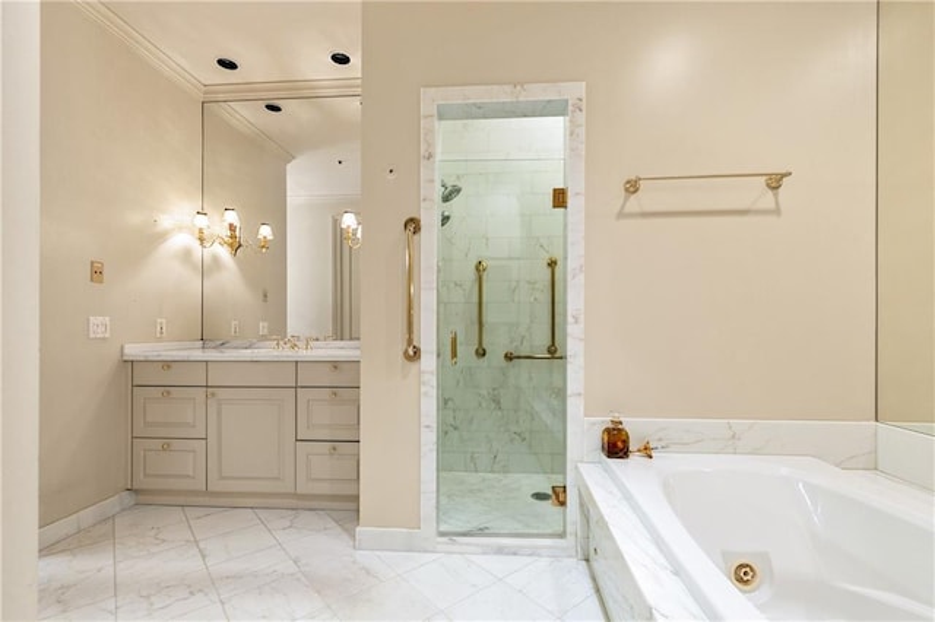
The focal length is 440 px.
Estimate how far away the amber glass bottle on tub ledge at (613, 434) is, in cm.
181.5
